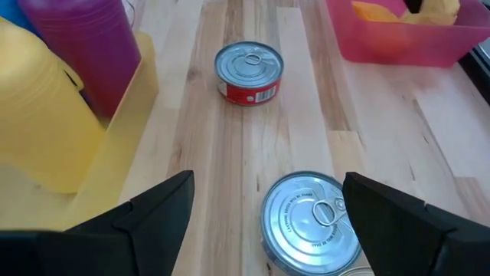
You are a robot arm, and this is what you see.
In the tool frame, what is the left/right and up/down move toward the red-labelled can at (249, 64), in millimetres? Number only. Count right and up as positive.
[-6, 34]
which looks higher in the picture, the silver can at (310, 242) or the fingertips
the fingertips
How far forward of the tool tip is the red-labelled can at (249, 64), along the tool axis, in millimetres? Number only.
226
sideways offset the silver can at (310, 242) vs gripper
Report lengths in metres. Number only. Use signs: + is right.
0.040
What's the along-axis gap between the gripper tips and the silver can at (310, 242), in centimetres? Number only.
5.6
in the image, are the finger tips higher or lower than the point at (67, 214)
higher
